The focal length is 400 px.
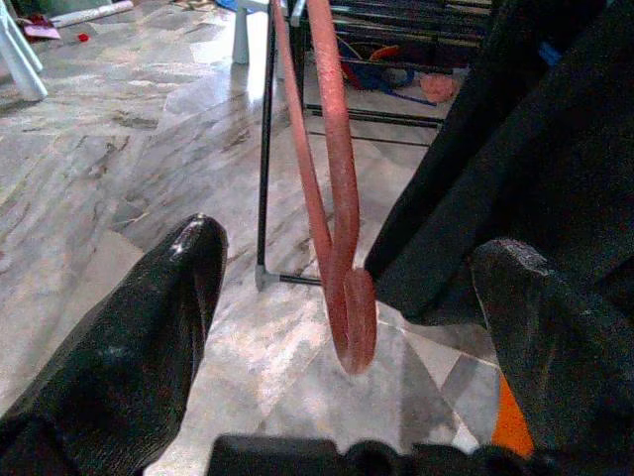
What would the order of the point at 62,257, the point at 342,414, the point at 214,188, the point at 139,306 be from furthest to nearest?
the point at 214,188 > the point at 62,257 > the point at 342,414 > the point at 139,306

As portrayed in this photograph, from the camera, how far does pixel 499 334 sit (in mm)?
88

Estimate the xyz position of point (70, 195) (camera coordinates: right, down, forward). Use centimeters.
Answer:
(-67.1, -10.7, 109.9)

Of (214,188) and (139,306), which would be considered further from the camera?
(214,188)

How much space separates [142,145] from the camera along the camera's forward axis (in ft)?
4.16

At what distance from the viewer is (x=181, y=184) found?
1158 millimetres

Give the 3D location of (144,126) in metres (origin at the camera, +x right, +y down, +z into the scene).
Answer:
(-0.573, -0.360, 1.339)

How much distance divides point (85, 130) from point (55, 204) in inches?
13.65

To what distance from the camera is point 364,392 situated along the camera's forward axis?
79.4 cm

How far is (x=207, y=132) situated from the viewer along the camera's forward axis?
1340 millimetres

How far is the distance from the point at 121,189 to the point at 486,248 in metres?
1.19

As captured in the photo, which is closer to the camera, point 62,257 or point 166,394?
point 166,394

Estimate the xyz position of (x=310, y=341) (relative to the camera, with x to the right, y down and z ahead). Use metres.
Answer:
(-0.012, 0.227, 0.858)

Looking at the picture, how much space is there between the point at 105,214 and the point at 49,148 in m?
0.38

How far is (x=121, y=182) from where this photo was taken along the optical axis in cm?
114.6

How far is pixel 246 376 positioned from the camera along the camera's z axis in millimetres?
800

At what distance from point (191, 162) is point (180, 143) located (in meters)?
0.11

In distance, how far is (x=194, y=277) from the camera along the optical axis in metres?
0.08

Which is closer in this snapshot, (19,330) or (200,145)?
(19,330)

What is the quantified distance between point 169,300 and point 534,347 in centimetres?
6.7

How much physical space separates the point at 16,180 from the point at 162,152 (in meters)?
0.40

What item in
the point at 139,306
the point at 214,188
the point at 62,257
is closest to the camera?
the point at 139,306

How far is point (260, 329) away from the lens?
86.8 cm
